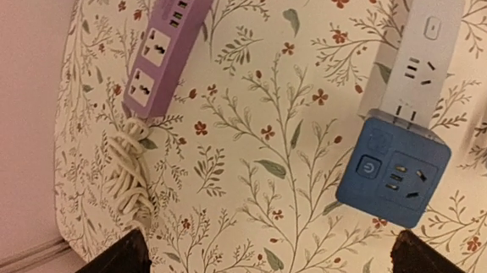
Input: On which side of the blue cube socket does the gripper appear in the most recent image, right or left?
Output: Left
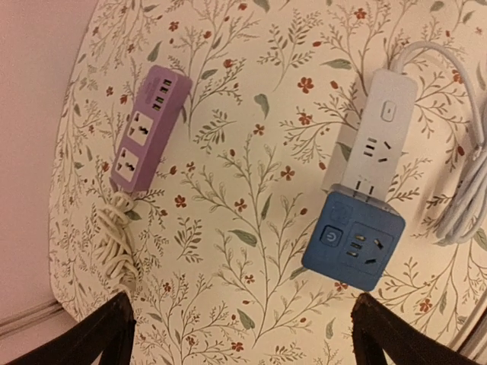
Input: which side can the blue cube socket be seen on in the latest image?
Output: Right
